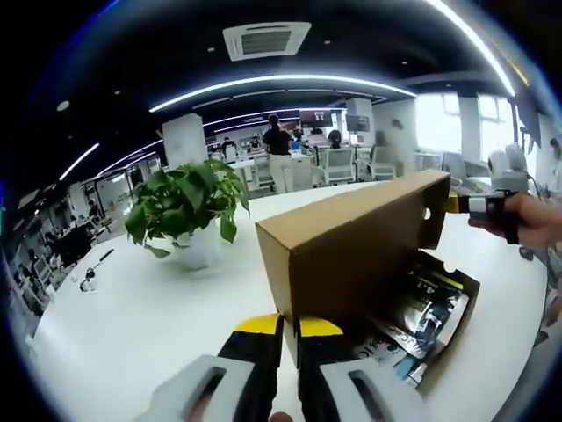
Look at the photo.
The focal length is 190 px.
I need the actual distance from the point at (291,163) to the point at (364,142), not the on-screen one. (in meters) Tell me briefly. The distance is about 1.73 m.
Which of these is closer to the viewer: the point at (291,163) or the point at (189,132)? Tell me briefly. Looks like the point at (291,163).
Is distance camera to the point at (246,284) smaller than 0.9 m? Yep.
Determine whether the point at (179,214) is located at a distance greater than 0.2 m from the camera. Yep.
